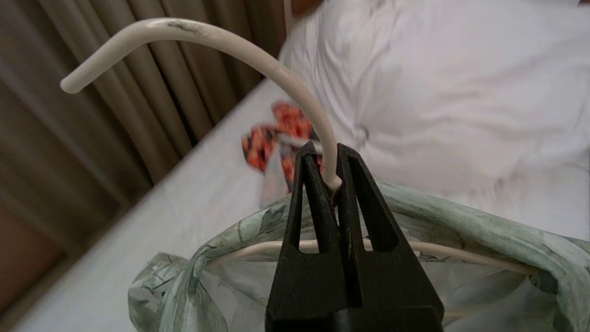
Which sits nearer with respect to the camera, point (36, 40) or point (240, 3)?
point (36, 40)

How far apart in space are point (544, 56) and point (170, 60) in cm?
152.2

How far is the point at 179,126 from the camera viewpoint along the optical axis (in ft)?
5.84

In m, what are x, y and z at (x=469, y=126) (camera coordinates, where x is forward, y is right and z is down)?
(0.780, 0.438, -0.099)

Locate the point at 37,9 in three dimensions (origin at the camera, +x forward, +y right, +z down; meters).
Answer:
(1.274, -1.015, -0.618)

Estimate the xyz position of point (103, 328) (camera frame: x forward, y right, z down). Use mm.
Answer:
(769, -459, 391)

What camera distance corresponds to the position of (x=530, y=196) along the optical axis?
2.812 ft

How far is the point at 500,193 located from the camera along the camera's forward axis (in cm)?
87.6

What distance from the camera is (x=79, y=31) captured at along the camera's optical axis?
1.27m

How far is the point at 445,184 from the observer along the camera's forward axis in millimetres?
875

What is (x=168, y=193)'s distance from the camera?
1.04 metres

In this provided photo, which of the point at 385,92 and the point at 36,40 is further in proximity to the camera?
the point at 36,40

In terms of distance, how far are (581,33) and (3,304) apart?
2.46 m

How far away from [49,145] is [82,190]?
29.2 centimetres

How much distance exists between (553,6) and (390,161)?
1.910 ft

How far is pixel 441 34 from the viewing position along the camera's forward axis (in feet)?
2.70

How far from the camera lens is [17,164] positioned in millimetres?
1408

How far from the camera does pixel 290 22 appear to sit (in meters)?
1.46

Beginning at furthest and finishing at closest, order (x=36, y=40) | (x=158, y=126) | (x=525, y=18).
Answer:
1. (x=158, y=126)
2. (x=36, y=40)
3. (x=525, y=18)

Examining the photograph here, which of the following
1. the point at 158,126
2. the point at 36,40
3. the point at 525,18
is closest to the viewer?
the point at 525,18

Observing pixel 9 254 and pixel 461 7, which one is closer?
pixel 461 7

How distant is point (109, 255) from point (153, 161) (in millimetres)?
899

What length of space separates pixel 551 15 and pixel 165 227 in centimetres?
119.8
